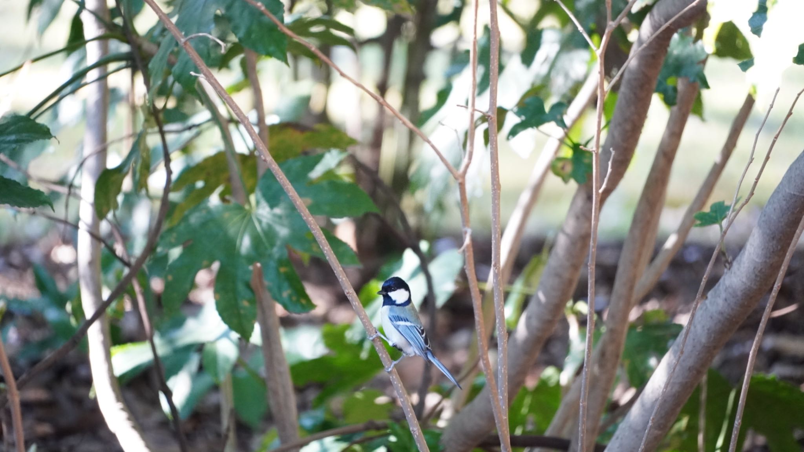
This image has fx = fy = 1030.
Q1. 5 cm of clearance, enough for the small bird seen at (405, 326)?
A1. no

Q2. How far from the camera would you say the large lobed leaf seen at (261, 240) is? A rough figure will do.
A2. approx. 113 cm

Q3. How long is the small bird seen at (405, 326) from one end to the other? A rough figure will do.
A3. approx. 15 cm

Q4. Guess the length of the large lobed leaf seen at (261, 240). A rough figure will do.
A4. approx. 24 cm

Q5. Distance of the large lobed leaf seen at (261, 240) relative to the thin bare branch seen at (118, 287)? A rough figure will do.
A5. approx. 16 cm

